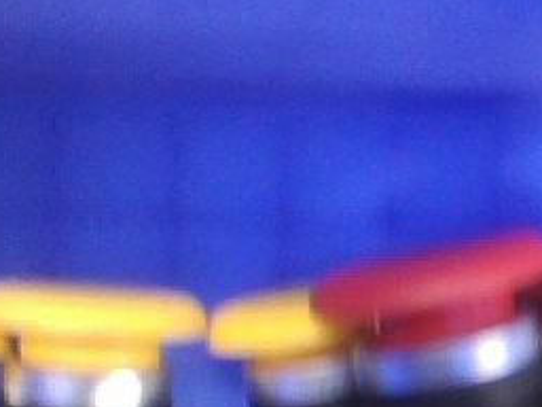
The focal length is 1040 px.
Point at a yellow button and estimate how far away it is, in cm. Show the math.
Position in the image: (267, 325)
Edge pixels: (280, 291), (280, 359)
Size in pixels = 359 - 291 = 68 px
Physical size ≈ 1.1 cm
Depth = focal length * physical size / size in pixels = 1040 * 1.1 / 68 = 16.8 cm
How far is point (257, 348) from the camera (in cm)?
17.2
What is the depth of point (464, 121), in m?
0.199
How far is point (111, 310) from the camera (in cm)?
16.2
